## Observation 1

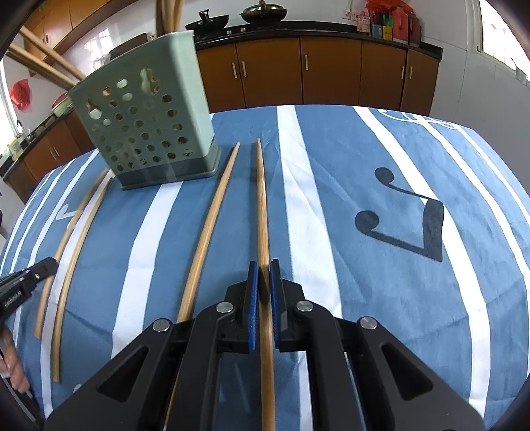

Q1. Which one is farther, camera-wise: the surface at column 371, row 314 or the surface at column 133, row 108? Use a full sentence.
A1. Of the surface at column 371, row 314 and the surface at column 133, row 108, the more distant from the viewpoint is the surface at column 133, row 108.

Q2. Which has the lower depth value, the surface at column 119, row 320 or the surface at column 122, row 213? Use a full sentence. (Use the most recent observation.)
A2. Of the two, the surface at column 119, row 320 and the surface at column 122, row 213, the one nearest the camera is the surface at column 119, row 320.

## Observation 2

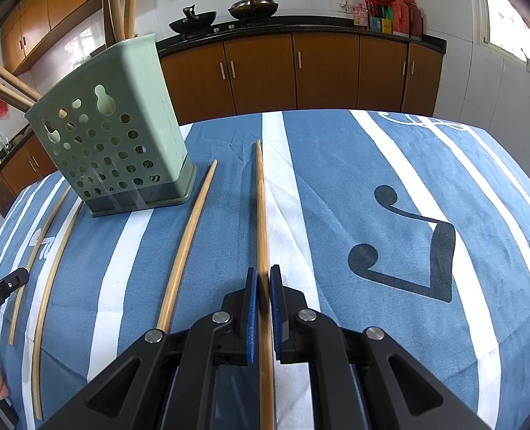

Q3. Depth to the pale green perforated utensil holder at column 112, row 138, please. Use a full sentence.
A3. The pale green perforated utensil holder at column 112, row 138 sits 128 mm from the camera.

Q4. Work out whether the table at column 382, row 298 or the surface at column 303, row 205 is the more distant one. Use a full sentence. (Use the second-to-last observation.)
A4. Of the table at column 382, row 298 and the surface at column 303, row 205, the one with the larger depth is the surface at column 303, row 205.

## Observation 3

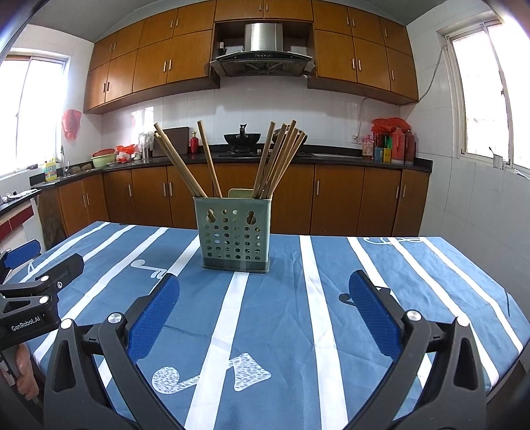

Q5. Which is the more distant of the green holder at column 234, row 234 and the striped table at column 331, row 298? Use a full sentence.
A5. Between the green holder at column 234, row 234 and the striped table at column 331, row 298, the greater distance from the camera belongs to the green holder.

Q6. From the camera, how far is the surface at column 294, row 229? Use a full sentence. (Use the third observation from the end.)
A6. The camera is separated from the surface at column 294, row 229 by 150 mm.

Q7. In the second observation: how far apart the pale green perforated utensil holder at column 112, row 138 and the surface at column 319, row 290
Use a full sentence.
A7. The estimated distance from the surface at column 319, row 290 to the pale green perforated utensil holder at column 112, row 138 is 180 mm.

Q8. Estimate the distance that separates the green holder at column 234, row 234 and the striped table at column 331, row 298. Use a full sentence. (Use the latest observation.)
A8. The green holder at column 234, row 234 and the striped table at column 331, row 298 are 197 mm apart.

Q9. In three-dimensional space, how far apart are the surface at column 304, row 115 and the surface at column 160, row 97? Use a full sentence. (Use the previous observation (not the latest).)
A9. The distance of the surface at column 304, row 115 from the surface at column 160, row 97 is about 205 mm.

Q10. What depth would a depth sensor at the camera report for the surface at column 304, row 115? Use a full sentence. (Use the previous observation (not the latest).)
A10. Relative to the camera, the surface at column 304, row 115 sits at a depth of 281 mm.

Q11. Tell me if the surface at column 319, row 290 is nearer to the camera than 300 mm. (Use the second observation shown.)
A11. Yes.

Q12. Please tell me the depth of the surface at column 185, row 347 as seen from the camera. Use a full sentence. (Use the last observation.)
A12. The distance between the lens and the surface at column 185, row 347 is 203 mm.

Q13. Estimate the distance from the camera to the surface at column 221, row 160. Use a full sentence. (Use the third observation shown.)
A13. From the lens, the surface at column 221, row 160 is about 1442 mm away.

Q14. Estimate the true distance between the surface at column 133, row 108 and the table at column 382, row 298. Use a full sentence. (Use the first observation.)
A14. The estimated distance from the table at column 382, row 298 to the surface at column 133, row 108 is 240 mm.

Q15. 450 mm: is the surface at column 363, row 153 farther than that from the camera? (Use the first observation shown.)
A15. No.

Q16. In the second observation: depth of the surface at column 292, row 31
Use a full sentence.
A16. The surface at column 292, row 31 lies at roughly 879 mm from the camera.

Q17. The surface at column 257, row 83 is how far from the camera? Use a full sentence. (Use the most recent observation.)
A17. The surface at column 257, row 83 appears at a camera distance of 1737 mm.

